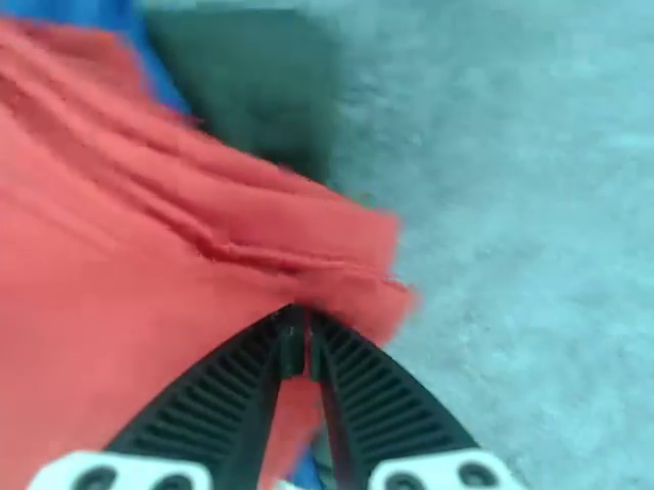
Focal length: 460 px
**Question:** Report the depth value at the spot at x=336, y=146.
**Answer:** 15.6 cm

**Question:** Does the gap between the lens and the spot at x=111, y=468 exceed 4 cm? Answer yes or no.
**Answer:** Yes

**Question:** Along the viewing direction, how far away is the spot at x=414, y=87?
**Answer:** 15.5 cm

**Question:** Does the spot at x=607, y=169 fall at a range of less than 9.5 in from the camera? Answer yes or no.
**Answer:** Yes

